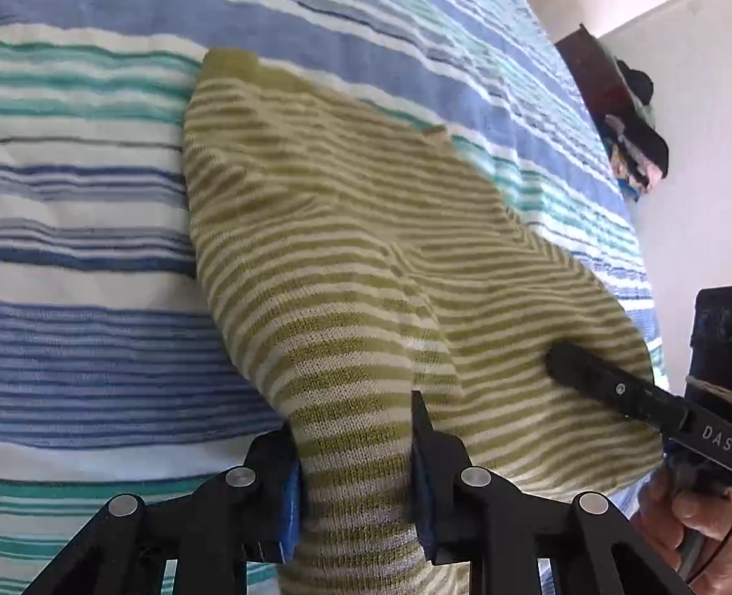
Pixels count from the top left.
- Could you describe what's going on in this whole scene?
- A knitted piece of clothing is spread over a patterned cloth surface while a black two-jawed gripper reaches in from the bottom. Another black tool comes in from the right with part of a person's hand beside it. In the upper right corner, a dark container with a jumble of things stands near a pale wall.
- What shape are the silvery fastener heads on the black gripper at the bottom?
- They are round, like small flat discs.
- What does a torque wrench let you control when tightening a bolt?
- How much turning force is applied
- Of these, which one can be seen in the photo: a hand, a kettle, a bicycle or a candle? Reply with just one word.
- Hand
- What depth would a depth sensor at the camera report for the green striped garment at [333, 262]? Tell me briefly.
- Maybe 11.7 centimeters.
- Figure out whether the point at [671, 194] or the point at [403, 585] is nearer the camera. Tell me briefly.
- It's the point at [403, 585].
